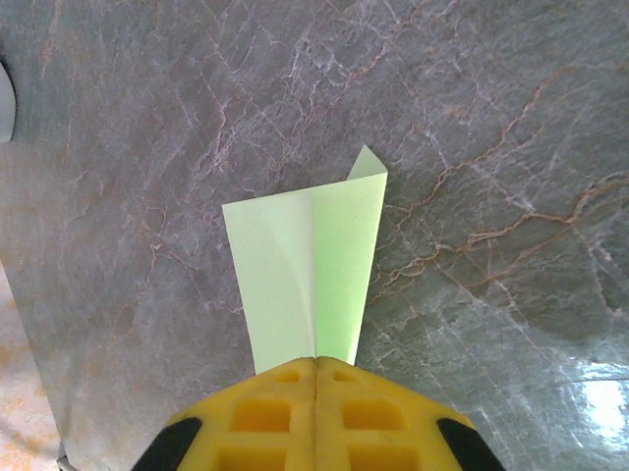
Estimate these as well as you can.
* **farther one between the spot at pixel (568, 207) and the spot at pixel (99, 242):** the spot at pixel (99, 242)
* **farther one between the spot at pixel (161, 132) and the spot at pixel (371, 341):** the spot at pixel (161, 132)
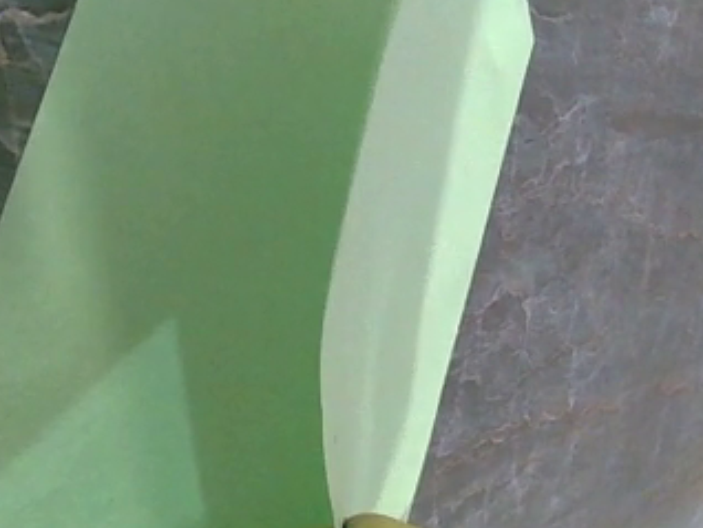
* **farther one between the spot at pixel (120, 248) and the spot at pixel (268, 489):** the spot at pixel (268, 489)
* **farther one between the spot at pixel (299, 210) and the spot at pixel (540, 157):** the spot at pixel (540, 157)
